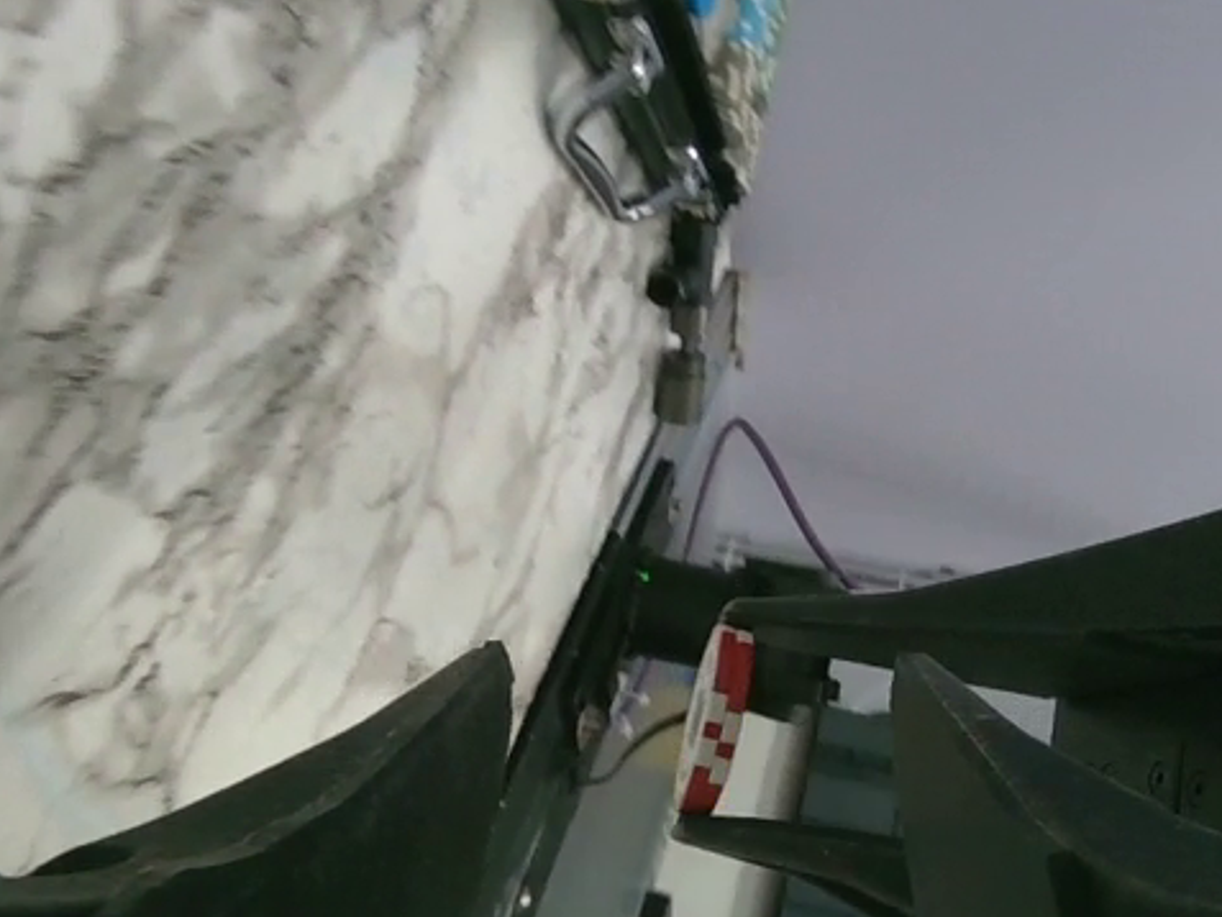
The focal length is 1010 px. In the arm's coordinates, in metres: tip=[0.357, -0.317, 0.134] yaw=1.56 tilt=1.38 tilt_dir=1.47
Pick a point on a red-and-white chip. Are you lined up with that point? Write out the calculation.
Red-and-white chip: pixel (721, 692)
Going straight down, the gripper lands at: (699, 676)
Offset right in the image ~ 0.017 m
Offset up in the image ~ -0.040 m
Image right, in the arm's axes = (cos(yaw), sin(yaw)) = (cos(1.56), sin(1.56)) = (0.011, 1.000)
Image up, in the arm's axes = (-sin(yaw), cos(yaw)) = (-1.000, 0.011)
Move = offset right * image right + offset up * image up = 0.017 * (0.011, 1.000) + (-0.040) * (-1.000, 0.011) = (0.040, 0.017) m
Target = tip + move = (0.357, -0.317) + (0.040, 0.017) = (0.397, -0.300) m
Distance to move = sqrt(0.040**2 + 0.017**2) = 0.043 m
Lined up (within 0.02 m)? 0.043 >= 0.02, so no
